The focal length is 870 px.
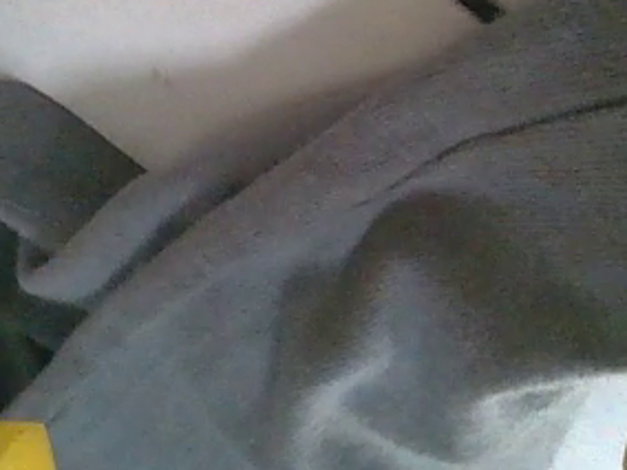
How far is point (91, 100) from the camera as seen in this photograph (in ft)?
0.516

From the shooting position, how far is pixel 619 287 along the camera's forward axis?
104mm

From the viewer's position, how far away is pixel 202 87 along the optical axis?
137 millimetres

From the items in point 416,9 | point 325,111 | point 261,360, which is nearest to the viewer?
point 416,9

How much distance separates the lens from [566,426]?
148 millimetres

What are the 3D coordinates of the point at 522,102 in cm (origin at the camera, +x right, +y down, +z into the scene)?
(2.4, -1.5, 9.7)

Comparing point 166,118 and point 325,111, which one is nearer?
point 325,111

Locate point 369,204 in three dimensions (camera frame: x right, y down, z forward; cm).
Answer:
(0.8, -0.4, 11.8)

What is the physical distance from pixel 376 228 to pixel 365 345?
0.017m

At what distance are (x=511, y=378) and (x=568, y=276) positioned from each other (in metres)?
0.016

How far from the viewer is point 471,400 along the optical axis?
0.400ft

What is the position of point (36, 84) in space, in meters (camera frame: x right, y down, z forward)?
(-0.053, -0.029, 0.164)

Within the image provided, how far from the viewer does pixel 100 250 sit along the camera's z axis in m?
0.149

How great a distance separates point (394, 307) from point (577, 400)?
4.0 cm

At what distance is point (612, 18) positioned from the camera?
0.279ft

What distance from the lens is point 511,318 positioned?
0.368 feet

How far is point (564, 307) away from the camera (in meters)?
0.108

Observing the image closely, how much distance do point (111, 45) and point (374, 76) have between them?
0.049 metres

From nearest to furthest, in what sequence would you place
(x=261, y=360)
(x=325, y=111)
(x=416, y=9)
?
(x=416, y=9)
(x=325, y=111)
(x=261, y=360)

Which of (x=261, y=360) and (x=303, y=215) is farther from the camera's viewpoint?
(x=261, y=360)

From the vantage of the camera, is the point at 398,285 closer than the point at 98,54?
Yes
